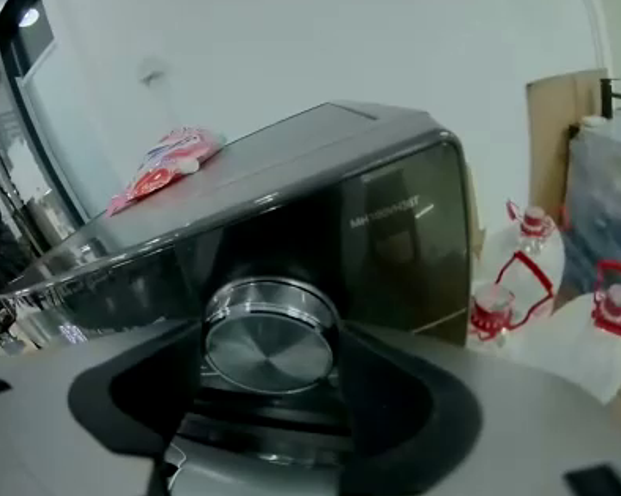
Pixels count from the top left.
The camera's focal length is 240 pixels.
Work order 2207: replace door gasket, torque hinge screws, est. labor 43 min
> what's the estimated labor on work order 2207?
The estimated labor is 43 minutes.
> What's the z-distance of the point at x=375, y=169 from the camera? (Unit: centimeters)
Around 8.7 cm.
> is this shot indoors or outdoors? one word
Indoors
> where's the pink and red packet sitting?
on top of the dark appliance
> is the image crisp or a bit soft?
It's a bit soft, with fine details blurred.
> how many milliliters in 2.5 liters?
2500 mL
